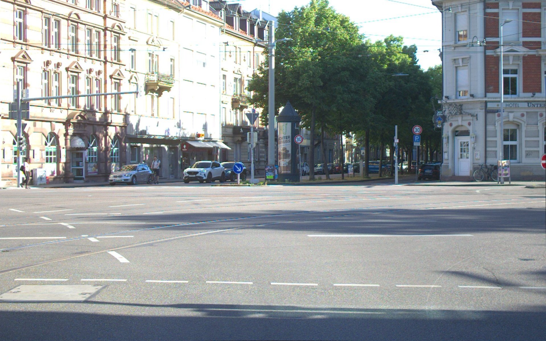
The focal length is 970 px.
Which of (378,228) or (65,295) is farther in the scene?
(378,228)

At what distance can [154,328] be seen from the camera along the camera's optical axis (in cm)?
819

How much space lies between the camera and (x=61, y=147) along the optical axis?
66.5m

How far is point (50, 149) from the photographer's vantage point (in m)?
64.1

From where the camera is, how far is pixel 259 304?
377 inches

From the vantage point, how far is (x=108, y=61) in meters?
72.8

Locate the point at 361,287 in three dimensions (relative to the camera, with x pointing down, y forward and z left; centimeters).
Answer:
(133, 1082, -101)

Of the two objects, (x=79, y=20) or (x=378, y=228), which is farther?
(x=79, y=20)

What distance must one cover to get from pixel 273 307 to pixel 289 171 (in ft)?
184

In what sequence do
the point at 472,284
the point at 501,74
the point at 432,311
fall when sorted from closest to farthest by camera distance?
the point at 432,311
the point at 472,284
the point at 501,74

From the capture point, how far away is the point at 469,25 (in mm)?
58860

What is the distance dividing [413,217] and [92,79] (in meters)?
51.7

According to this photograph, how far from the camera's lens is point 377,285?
1108 centimetres

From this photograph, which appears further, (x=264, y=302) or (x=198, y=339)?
(x=264, y=302)

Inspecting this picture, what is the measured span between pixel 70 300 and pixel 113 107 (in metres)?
65.1

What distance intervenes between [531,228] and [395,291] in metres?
9.04

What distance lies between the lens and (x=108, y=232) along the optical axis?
1723 centimetres

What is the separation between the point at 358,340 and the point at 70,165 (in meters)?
61.1

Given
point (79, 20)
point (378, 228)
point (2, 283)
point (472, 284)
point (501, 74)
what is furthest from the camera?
point (79, 20)

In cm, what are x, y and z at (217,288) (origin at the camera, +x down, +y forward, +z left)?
(131, 1059, 58)

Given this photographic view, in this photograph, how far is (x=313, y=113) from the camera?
74.8 m

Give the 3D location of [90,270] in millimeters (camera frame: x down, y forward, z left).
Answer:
(1251, 11800, 2188)

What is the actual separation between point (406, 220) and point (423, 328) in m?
12.4
